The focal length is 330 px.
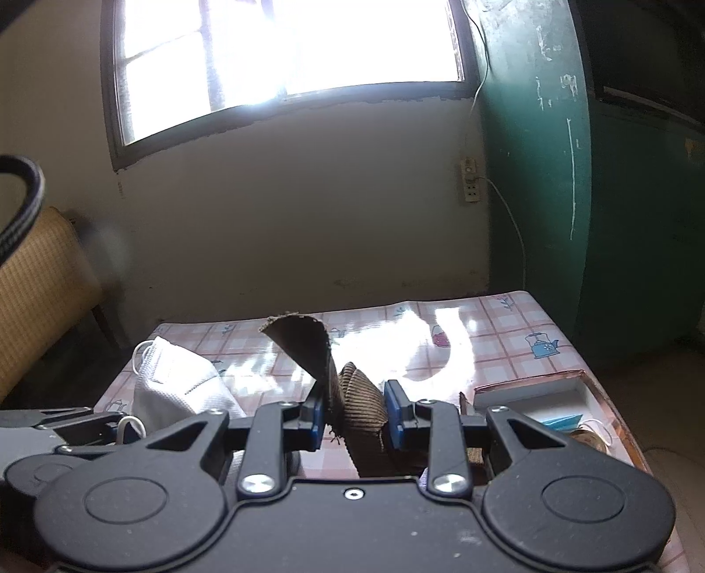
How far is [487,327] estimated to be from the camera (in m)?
0.516

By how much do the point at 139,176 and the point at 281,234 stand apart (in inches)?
23.26

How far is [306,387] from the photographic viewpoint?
459 mm

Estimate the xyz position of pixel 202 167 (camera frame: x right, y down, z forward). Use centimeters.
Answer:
(-51.5, -47.6, 94.1)

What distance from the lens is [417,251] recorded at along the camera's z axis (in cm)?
114.4

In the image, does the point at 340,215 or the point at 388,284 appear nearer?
the point at 340,215

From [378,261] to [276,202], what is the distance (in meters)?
0.408

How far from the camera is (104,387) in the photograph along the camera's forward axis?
1052mm

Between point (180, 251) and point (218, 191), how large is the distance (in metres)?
0.270

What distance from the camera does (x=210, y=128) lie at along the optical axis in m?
0.885

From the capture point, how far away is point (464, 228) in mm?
1111

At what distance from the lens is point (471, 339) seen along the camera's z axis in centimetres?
49.8

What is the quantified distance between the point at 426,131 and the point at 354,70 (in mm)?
322

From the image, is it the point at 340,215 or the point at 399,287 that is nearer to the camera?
the point at 340,215

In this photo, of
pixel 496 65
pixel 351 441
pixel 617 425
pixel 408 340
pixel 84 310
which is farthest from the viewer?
pixel 84 310

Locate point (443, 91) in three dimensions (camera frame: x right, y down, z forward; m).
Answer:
(0.294, -0.734, 0.898)

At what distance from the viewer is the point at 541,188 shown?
27.71 inches

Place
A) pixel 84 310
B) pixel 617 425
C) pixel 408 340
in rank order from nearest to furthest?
1. pixel 617 425
2. pixel 408 340
3. pixel 84 310

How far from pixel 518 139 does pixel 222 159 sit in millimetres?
917

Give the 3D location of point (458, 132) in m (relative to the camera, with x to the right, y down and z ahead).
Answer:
(0.346, -0.595, 0.952)

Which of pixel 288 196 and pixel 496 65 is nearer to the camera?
pixel 496 65

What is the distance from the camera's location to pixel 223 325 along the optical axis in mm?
644

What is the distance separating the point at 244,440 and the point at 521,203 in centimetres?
97.3
